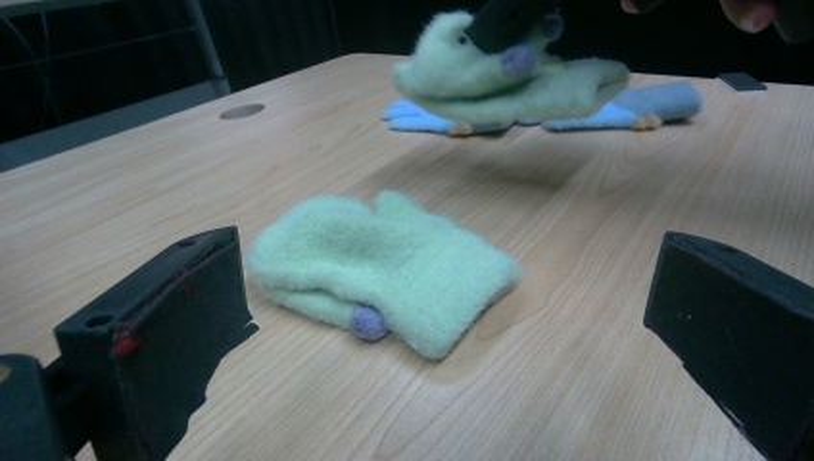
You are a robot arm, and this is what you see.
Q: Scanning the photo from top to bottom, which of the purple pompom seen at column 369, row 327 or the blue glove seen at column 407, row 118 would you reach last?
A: the purple pompom
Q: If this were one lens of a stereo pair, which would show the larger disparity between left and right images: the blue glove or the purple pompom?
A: the purple pompom
